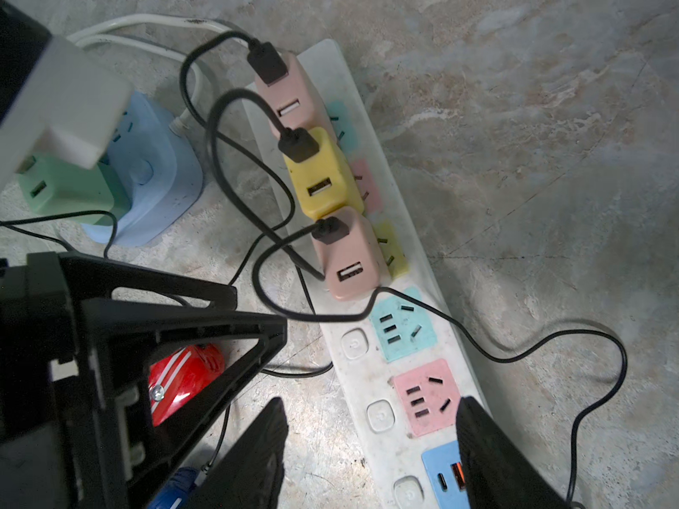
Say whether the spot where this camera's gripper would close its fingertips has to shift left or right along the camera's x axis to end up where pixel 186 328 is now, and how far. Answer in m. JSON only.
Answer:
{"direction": "left", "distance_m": 0.068}

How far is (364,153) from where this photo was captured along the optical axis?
0.610 feet

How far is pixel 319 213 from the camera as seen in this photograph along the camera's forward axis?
0.142 meters

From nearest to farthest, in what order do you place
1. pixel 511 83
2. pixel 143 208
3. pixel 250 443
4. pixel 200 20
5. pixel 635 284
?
pixel 250 443 < pixel 635 284 < pixel 511 83 < pixel 143 208 < pixel 200 20

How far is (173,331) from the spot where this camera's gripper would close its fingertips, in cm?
7.6

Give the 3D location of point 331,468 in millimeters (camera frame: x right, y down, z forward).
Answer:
(-5, 139, 203)

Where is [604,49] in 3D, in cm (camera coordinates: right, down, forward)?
(18.0, -13.1, 17.7)

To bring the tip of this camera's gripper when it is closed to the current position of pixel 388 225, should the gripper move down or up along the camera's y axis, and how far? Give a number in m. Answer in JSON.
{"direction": "up", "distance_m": 0.067}

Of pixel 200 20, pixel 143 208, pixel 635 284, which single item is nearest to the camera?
pixel 635 284

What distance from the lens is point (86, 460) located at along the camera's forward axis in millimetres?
91

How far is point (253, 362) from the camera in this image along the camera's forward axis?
14.2 centimetres

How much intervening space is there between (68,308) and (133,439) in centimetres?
4.6

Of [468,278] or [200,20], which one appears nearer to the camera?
[468,278]

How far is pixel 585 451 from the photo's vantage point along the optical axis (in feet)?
0.540

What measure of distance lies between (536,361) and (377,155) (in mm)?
161

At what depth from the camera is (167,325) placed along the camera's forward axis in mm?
109

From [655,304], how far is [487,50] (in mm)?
193

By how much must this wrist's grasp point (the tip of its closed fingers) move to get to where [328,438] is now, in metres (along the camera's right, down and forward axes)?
(-0.016, 0.071, 0.109)

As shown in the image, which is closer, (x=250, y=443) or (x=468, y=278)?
(x=250, y=443)

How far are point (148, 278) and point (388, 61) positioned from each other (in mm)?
211

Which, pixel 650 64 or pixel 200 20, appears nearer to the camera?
pixel 650 64

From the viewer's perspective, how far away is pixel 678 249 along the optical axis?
6.22 inches

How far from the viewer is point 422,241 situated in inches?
7.88

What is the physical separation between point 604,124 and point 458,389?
0.617 feet

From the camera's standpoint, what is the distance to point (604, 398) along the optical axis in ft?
0.533

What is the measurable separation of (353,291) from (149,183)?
188mm

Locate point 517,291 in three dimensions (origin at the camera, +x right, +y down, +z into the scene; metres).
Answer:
(0.119, 0.023, 0.181)
